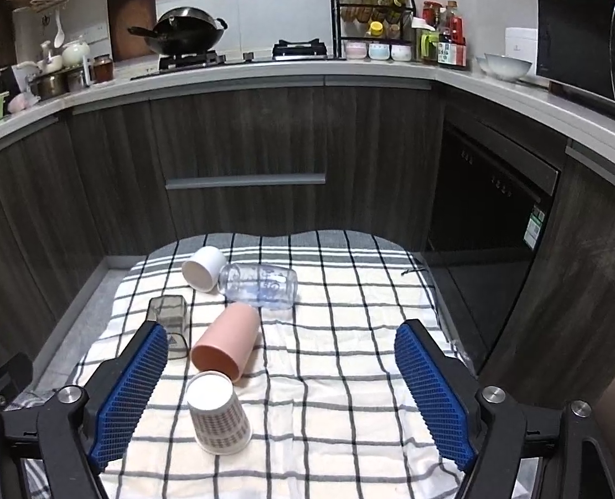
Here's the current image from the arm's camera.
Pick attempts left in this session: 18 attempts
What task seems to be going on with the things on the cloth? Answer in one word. Sorting
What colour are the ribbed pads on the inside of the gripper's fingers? Blue
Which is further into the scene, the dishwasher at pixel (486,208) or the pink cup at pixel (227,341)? Of the pair the dishwasher at pixel (486,208) and the pink cup at pixel (227,341), the one farther out is the dishwasher.
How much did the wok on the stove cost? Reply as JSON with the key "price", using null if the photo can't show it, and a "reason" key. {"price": null, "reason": "The photo can't show what the wok cost."}
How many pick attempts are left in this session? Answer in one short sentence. There are 18 pick attempts left.
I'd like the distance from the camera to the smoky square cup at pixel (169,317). The depth of the smoky square cup at pixel (169,317) is 0.505 m.
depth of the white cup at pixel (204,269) The estimated depth of the white cup at pixel (204,269) from the camera is 0.566 m.
